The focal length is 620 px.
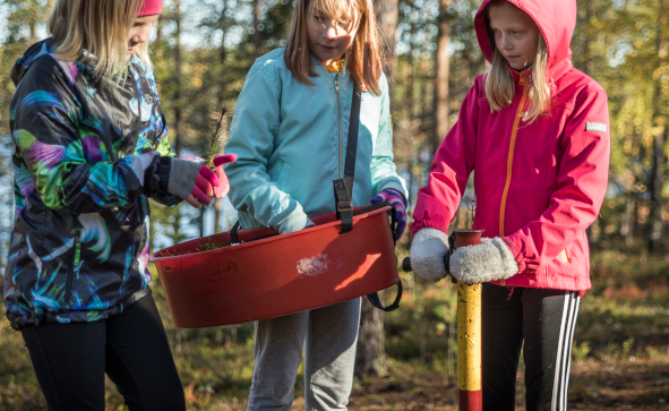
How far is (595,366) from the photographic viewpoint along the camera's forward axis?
5.72m

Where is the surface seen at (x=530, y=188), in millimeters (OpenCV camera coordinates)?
(667, -58, 2079)

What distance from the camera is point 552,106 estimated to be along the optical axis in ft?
6.80

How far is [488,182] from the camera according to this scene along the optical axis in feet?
7.21

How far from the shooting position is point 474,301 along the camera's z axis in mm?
1870

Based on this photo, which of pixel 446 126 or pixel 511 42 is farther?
pixel 446 126

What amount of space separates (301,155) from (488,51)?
0.85 metres

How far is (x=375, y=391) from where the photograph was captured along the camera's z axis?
530cm

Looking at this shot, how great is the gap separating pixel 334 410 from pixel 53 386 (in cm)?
98

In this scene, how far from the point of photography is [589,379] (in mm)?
5144

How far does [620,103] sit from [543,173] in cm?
1947

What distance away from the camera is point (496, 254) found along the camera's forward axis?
176 centimetres

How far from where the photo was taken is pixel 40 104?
1711mm

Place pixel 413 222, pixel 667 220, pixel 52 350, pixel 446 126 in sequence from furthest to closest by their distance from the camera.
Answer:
1. pixel 667 220
2. pixel 446 126
3. pixel 413 222
4. pixel 52 350

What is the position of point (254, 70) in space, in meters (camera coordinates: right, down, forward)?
(-0.29, -0.48, 2.18)

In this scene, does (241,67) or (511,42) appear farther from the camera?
(241,67)

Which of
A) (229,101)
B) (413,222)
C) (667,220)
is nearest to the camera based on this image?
(413,222)

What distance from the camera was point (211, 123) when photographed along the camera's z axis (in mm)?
2436

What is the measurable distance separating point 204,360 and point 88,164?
17.7ft

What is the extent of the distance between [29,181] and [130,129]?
0.33m

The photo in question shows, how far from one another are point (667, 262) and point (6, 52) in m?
14.2

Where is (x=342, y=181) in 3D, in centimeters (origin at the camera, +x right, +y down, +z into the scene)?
(3, -8, 205)

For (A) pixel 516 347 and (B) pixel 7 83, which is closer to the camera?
(A) pixel 516 347
